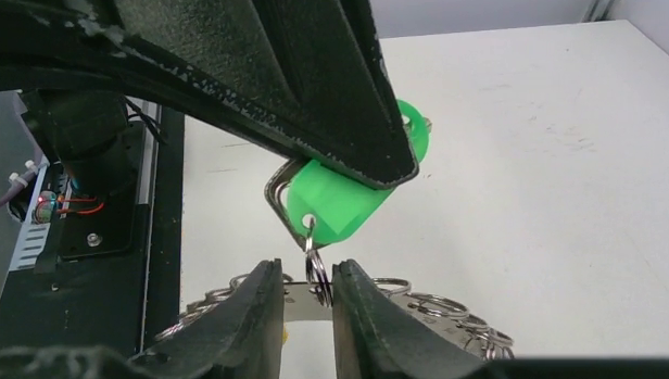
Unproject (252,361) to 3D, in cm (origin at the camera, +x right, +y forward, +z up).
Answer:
(-1.4, 7.7, -2.9)

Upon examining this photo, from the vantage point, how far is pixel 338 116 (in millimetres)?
126

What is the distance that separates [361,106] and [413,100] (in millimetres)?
522

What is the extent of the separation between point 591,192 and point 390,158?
1.566 feet

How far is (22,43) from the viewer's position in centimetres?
10.2

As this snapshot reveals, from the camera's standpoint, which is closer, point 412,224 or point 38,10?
point 38,10

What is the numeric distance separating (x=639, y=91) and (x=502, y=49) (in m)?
0.19

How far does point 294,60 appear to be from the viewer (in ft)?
0.40

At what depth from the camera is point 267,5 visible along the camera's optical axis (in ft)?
0.39

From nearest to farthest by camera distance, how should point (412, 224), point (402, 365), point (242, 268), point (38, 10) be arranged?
point (402, 365) < point (38, 10) < point (242, 268) < point (412, 224)

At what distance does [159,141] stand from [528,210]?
0.43 m

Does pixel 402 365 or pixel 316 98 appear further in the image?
pixel 316 98

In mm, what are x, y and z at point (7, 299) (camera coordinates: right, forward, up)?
(-302, 410, -101)

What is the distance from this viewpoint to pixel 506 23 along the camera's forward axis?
826 mm

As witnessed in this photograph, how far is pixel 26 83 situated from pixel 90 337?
0.33 metres

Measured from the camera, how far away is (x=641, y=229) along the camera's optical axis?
492mm

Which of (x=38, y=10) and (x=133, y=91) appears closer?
(x=38, y=10)

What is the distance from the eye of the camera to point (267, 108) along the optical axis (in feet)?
0.39

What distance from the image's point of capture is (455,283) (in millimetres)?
440

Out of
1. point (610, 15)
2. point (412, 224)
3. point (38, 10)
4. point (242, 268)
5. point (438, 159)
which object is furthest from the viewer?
point (610, 15)

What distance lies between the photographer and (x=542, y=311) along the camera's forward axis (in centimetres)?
42.3

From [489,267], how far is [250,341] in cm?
41.0

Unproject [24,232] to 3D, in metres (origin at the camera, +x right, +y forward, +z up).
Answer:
(-0.320, 0.463, -0.045)
